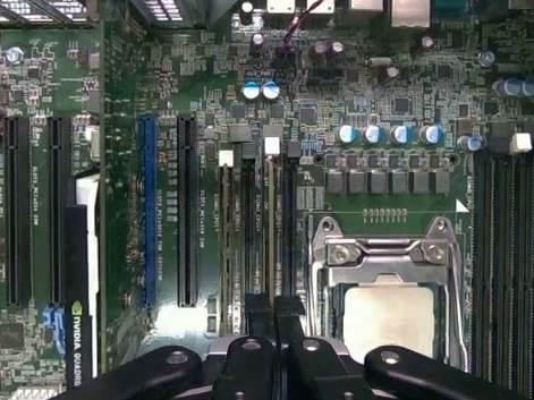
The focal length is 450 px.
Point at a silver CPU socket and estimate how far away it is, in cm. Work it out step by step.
Position in the image: (388, 308)
Endpoints: (307, 292), (461, 293)
Span in pixels = √((461 - 307)² + (293 - 292)²) = 154 px
Physical span ≈ 7.5 cm
Distance = focal length × physical span / span in pixels = 450 × 7.5 / 154 = 21.9 cm
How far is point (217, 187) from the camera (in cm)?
21.7
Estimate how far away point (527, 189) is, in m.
0.216
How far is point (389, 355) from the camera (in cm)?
10.9
